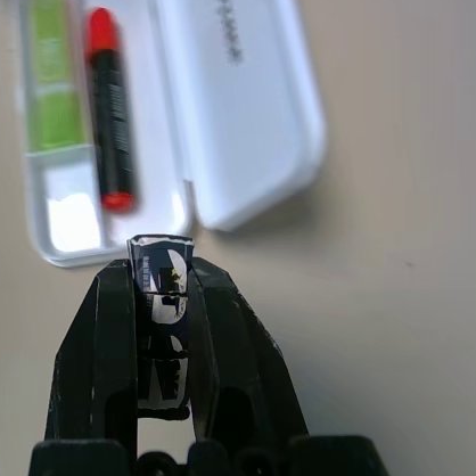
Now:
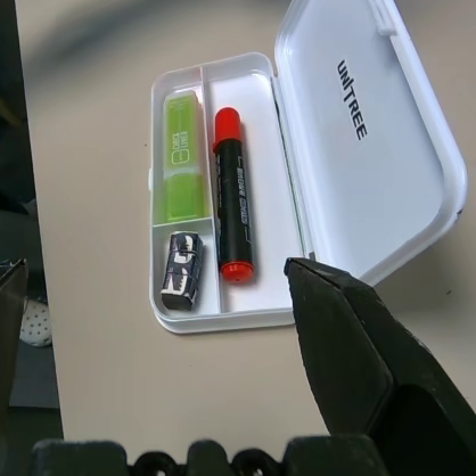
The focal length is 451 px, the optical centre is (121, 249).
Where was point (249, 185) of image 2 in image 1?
[128, 102]
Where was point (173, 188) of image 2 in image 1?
[45, 109]
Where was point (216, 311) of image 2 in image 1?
[99, 243]
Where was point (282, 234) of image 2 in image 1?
[162, 159]
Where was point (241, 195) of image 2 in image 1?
[117, 117]
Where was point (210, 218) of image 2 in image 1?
[87, 144]
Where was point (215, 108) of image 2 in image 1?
[88, 7]
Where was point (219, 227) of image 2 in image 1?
[98, 154]
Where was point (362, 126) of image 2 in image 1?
[239, 50]
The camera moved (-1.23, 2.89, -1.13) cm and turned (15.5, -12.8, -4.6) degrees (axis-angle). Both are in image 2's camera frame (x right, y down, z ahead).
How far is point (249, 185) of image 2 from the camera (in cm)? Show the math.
In image 1: (128, 102)
Lens distortion: small
With the camera's turn undone = (128, 102) rotated by (-15.5, 12.8, 4.6) degrees = (235, 232)
Disparity in y = 232 − 185 = 47 px
Pixels from centre = 232 − 249 = -17 px
Depth = (focal length × move down − pixels from centre × move ahead) / disparity = (451 × 2.89 − (-17) × (-1.13)) / 47 = (1303.39 − 19.21) / 47 = 1284.18 / 47 = 27.3 cm
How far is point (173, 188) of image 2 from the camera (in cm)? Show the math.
In image 1: (45, 109)
Lens distortion: small
With the camera's turn undone = (45, 109) rotated by (-15.5, 12.8, 4.6) degrees = (154, 235)
Disparity in y = 235 − 188 = 47 px
Pixels from centre = 235 − 249 = -14 px
Depth = (focal length × move down − pixels from centre × move ahead) / disparity = (451 × 2.89 − (-14) × (-1.13)) / 47 = (1303.39 − 15.82) / 47 = 1287.57 / 47 = 27.4 cm
